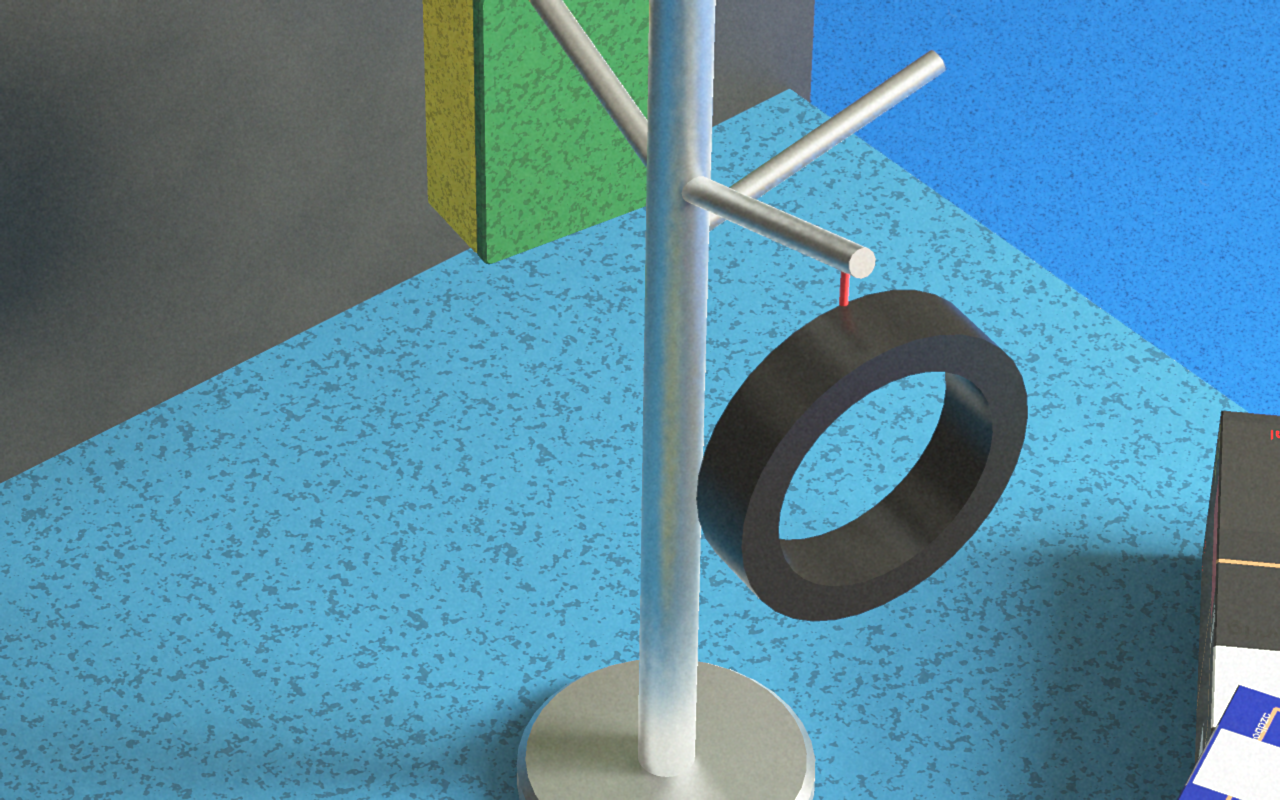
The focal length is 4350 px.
Question: How far back from the lens is point column 783, row 513?
Answer: 1.59 meters

Question: What's the depth to point column 611, row 504?
Answer: 1.59 meters

Question: Point column 1190, row 671 vs point column 1055, row 118, which is nearer the lens?
Answer: Point column 1190, row 671

Question: how far away is point column 610, row 677 from the camera in this shot
Answer: 1.50 meters

Question: Find which of point column 339, row 668 and point column 1260, row 281 lies farther from the camera.
Answer: Point column 1260, row 281

